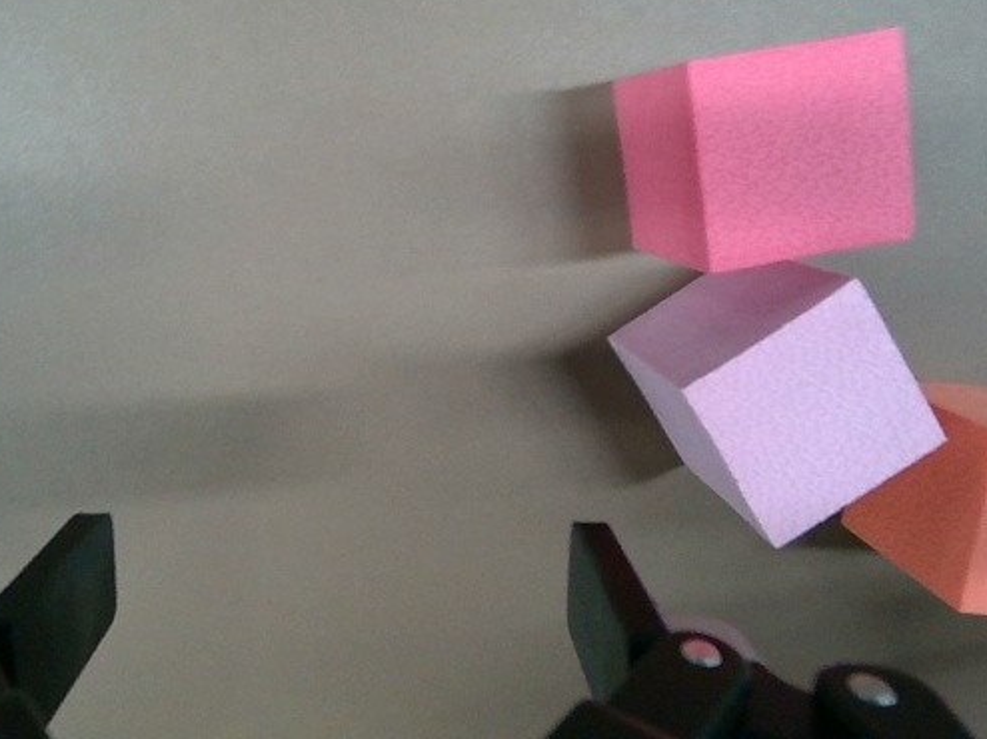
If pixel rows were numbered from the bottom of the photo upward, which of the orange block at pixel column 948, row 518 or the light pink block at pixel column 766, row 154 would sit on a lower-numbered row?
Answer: The orange block.
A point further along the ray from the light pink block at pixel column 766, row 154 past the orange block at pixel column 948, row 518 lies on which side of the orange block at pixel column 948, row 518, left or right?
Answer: Right.
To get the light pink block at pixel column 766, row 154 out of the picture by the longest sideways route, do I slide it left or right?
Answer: Left.
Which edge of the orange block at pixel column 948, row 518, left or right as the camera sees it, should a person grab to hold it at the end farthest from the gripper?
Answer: Right.
